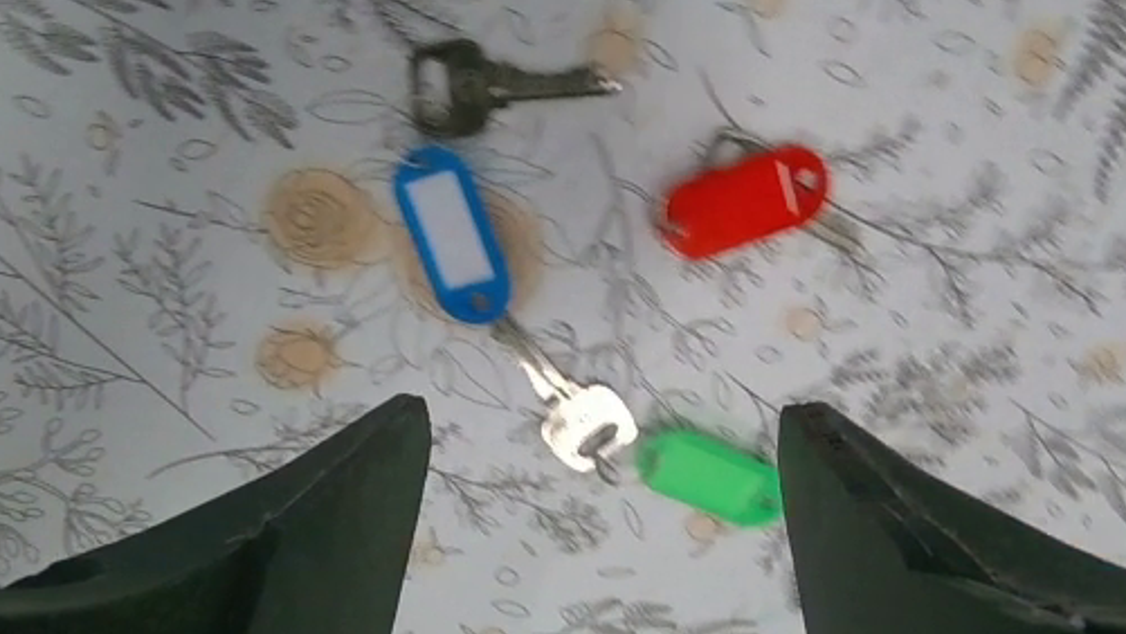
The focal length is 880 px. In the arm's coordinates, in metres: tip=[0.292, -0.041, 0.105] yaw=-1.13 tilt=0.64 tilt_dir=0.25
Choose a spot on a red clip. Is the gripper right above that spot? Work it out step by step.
Red clip: pixel (733, 205)
Spot straight below the gripper: (558, 294)
Gap right in the image ≈ 0.046 m
Gap up in the image ≈ 0.025 m
Image right, in the arm's axes = (cos(yaw), sin(yaw)) = (cos(-1.13), sin(-1.13)) = (0.427, -0.904)
Image up, in the arm's axes = (-sin(yaw), cos(yaw)) = (0.904, 0.427)
Move = gap right × image right + gap up × image up = 0.046 × (0.427, -0.904) + 0.025 × (0.904, 0.427) = (0.042, -0.031) m
New position = tip + move = (0.292, -0.041) + (0.042, -0.031) = (0.334, -0.072) m
Distance to move = √(0.042² + (-0.031)²) = 0.052 m
Lined up (within 0.02 m)? 0.052 ≥ 0.02, so no
